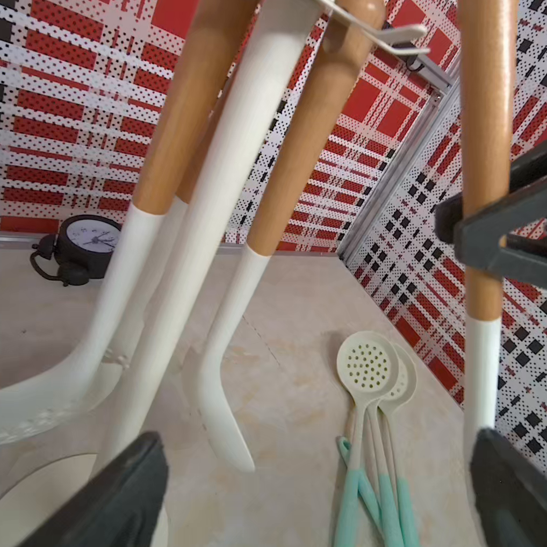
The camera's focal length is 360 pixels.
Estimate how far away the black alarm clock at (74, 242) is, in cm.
49.0
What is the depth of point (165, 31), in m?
0.466
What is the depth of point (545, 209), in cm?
12.9
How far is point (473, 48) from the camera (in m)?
0.122
